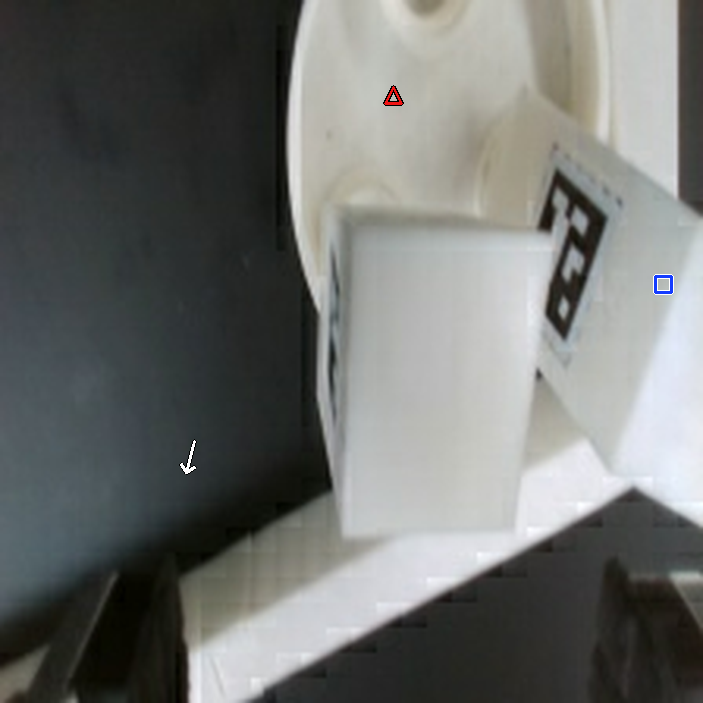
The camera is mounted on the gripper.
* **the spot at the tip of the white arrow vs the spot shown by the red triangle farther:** the spot at the tip of the white arrow
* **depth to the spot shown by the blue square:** 11 cm
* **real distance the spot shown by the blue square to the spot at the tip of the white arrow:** 18 cm
